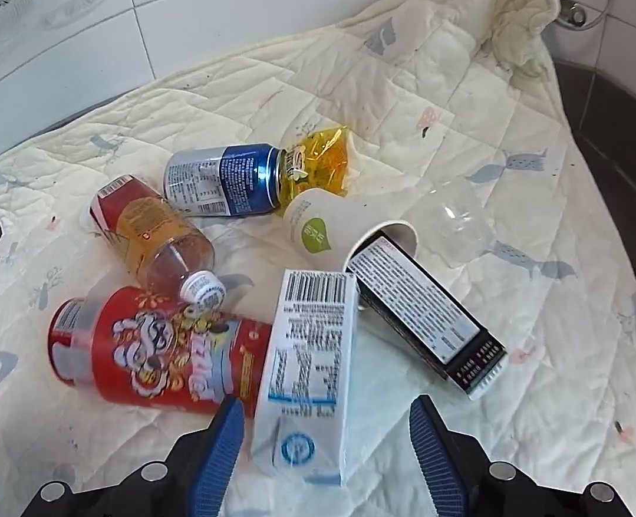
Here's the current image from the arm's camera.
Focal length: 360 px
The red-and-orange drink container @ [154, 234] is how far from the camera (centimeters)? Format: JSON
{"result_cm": 24.9}
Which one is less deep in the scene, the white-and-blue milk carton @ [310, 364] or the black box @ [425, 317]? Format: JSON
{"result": "white-and-blue milk carton"}
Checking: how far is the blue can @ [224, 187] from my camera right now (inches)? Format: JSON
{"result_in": 12.3}
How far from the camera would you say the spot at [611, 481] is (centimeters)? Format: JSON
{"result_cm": 14.4}
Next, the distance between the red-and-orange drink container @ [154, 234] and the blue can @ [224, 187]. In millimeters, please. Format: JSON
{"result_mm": 86}
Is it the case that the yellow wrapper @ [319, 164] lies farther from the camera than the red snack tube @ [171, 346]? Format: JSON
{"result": true}
